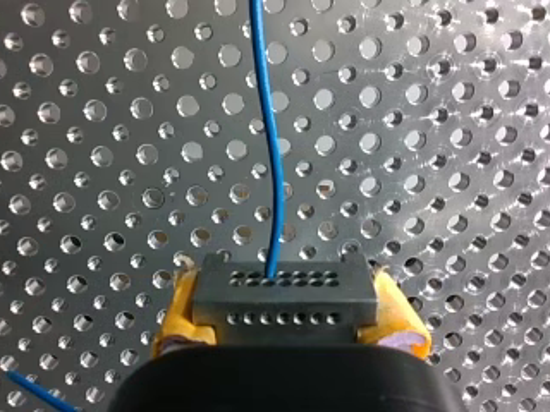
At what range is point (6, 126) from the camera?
0.750 ft

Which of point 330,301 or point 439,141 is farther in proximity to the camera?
point 439,141

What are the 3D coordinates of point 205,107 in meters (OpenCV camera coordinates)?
(-0.030, -0.043, 0.228)

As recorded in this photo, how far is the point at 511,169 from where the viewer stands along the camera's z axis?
237 millimetres

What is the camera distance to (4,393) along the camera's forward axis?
26.0 centimetres

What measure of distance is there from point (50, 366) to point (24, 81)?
0.452 ft

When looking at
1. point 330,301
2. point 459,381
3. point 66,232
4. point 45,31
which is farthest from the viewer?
point 459,381

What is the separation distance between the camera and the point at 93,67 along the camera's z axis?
22.4 cm

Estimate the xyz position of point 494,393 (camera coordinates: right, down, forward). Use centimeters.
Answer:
(11.3, 9.7, 26.5)

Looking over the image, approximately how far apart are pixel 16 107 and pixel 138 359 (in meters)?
0.131

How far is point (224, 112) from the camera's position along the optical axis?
9.00 inches

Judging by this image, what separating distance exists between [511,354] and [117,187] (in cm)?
21.0

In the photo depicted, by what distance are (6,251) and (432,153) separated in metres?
0.202

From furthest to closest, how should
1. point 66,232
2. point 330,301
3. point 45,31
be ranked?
point 66,232 > point 45,31 > point 330,301

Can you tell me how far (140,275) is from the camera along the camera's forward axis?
24.6 centimetres

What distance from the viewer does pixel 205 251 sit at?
0.244 meters

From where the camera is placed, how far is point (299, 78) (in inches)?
8.95

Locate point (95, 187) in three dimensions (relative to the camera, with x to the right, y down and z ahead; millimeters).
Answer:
(-82, -8, 236)

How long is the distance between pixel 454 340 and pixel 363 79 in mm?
138

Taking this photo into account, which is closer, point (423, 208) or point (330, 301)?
point (330, 301)

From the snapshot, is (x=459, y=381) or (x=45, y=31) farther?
(x=459, y=381)

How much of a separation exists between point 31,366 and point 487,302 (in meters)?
0.227

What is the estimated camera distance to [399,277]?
0.817 feet
